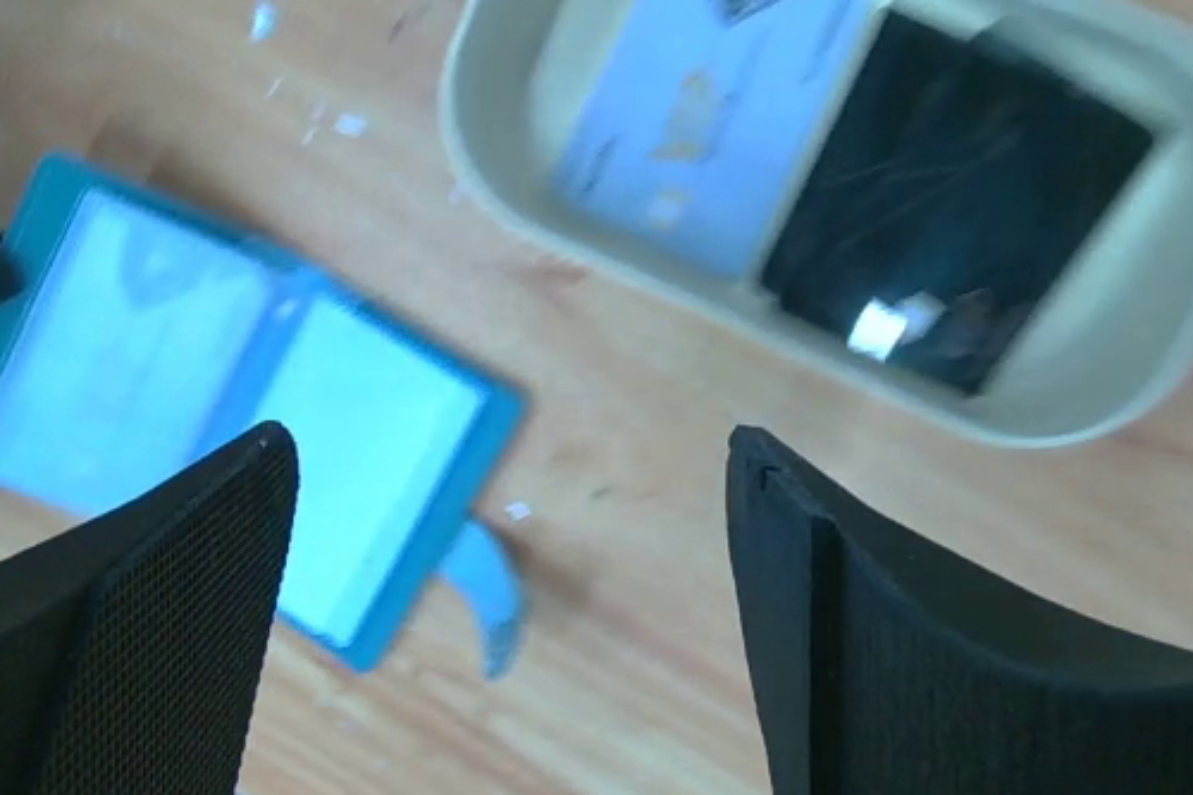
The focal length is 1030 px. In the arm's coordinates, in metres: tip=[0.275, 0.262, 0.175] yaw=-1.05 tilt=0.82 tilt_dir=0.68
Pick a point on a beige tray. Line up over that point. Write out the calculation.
Beige tray: at (1098, 361)
Where the gripper would land: (618, 355)
Gap right in the picture ≈ 0.129 m
Gap up in the picture ≈ 0.001 m
Picture right, in the arm's axes = (cos(yaw), sin(yaw)) = (cos(-1.05), sin(-1.05)) = (0.498, -0.867)
Picture up, in the arm's axes = (-sin(yaw), cos(yaw)) = (0.867, 0.498)
Move = gap right × picture right + gap up × picture up = 0.129 × (0.498, -0.867) + 0.001 × (0.867, 0.498) = (0.065, -0.111) m
Target = tip + move = (0.275, 0.262) + (0.065, -0.111) = (0.340, 0.151) m
Length of the move = √(0.065² + (-0.111)²) = 0.129 m
Lined up before the move (within 0.02 m)? 0.129 ≥ 0.02, so no
